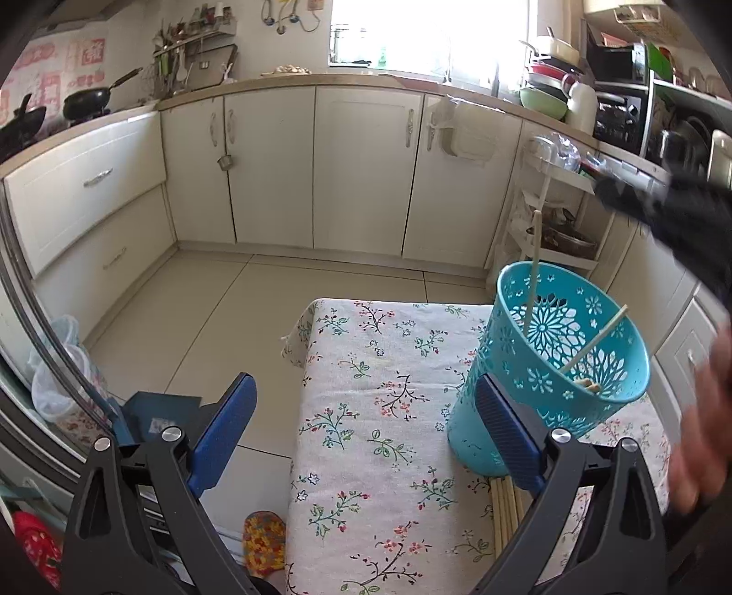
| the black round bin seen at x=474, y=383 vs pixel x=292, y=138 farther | no black round bin in this image |
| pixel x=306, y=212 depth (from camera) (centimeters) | 106.6 |
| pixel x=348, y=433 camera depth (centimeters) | 23.2 |
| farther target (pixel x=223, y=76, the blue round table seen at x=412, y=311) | no blue round table in view |
